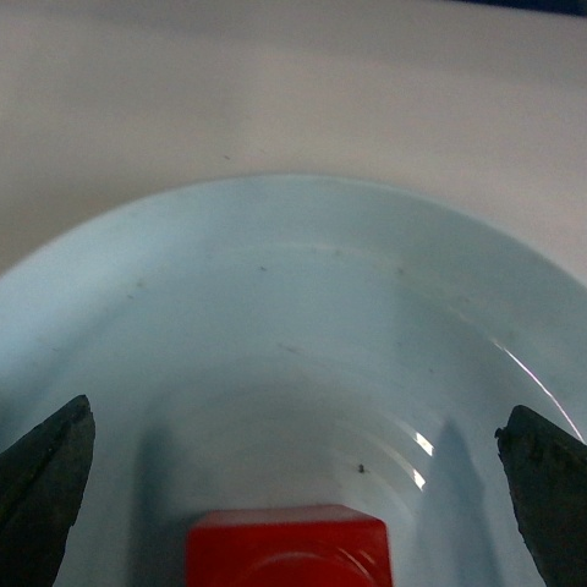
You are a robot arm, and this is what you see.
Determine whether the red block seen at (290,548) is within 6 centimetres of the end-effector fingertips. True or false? true
